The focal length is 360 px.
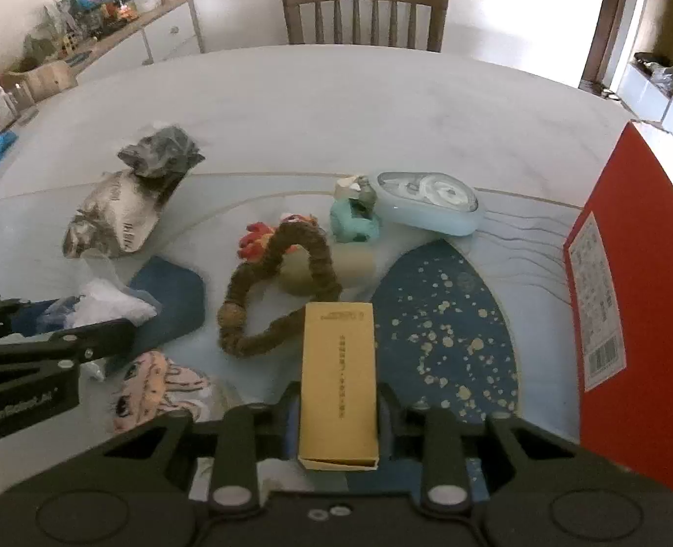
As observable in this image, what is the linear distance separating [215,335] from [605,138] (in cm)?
40.6

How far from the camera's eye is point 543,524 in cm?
4.1

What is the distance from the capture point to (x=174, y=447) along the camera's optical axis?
6.6cm

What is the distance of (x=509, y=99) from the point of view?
32.3cm

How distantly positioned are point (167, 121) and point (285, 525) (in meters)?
0.38

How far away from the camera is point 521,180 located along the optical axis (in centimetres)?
24.8

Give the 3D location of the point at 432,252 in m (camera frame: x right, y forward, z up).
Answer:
(0.053, 0.201, 0.012)

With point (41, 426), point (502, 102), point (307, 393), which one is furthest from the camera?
point (502, 102)

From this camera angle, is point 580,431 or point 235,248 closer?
point 580,431

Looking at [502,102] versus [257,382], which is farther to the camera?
[502,102]

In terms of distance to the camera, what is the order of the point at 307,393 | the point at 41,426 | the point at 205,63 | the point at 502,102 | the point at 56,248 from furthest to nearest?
the point at 205,63
the point at 502,102
the point at 56,248
the point at 41,426
the point at 307,393

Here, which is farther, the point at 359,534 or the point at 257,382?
the point at 257,382

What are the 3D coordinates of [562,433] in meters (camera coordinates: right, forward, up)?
(0.109, 0.138, -0.074)

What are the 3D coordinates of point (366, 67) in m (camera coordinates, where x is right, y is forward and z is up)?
(0.031, 0.360, 0.230)

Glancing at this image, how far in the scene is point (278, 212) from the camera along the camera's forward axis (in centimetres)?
23.5

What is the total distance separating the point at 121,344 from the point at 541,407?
0.21m

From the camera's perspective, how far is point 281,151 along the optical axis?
274 mm

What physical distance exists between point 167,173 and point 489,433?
0.698 ft

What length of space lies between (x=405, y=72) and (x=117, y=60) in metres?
0.64

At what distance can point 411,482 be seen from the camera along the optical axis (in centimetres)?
13.5

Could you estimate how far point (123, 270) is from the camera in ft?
0.69

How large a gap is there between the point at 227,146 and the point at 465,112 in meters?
0.21

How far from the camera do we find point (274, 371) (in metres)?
0.17
